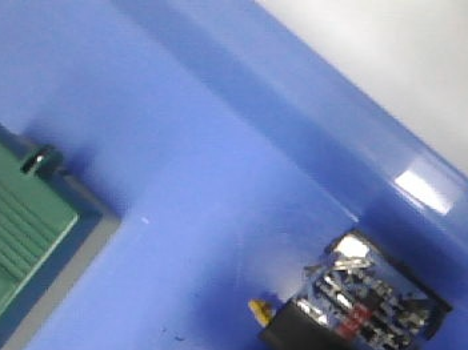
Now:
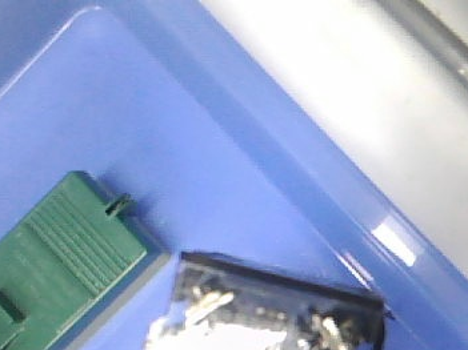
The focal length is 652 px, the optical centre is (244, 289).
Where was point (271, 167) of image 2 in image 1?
[231, 91]
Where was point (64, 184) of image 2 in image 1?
out of view
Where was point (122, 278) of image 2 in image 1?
[51, 254]
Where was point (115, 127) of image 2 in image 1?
[35, 67]
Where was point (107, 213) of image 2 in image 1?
[23, 172]
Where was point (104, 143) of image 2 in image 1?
[24, 88]
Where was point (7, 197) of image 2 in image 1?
out of view
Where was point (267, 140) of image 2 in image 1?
[219, 53]
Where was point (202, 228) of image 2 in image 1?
[156, 182]
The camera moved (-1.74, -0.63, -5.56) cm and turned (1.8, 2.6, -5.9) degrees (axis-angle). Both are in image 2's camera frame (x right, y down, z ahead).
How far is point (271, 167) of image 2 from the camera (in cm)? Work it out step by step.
Same point in image 1: (231, 91)
Lens distortion: small
With the camera's turn undone = (231, 91) rotated by (-1.8, -2.6, 5.9) degrees = (221, 111)
Shift in y = 111 - 167 = -56 px
Pixels from centre = 111 - 289 = -178 px
Depth = (focal length * move down - pixels from centre * move ahead) / shift = (652 * (-0.63) - (-178) * (-5.56)) / (-56) = (-410.76 - 989.68) / (-56) = -1400.44 / (-56) = 25.0 cm
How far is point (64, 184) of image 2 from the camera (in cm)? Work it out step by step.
Same point in image 1: out of view, so can't triangulate
Estimated depth: about 24.2 cm
